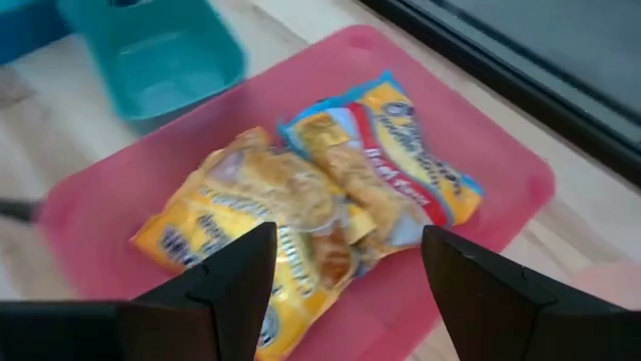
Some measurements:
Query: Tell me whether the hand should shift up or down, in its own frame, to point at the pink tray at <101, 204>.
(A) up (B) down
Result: (B) down
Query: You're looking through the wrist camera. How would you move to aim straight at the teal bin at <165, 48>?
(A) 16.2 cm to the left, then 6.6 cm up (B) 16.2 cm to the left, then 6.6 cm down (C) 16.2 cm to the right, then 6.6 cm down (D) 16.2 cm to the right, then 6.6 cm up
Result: (A) 16.2 cm to the left, then 6.6 cm up
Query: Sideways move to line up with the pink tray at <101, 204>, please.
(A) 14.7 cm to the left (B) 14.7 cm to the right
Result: (A) 14.7 cm to the left
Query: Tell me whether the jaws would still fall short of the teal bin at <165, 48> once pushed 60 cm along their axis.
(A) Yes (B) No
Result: (B) No
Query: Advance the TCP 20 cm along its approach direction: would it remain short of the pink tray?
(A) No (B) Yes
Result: (A) No
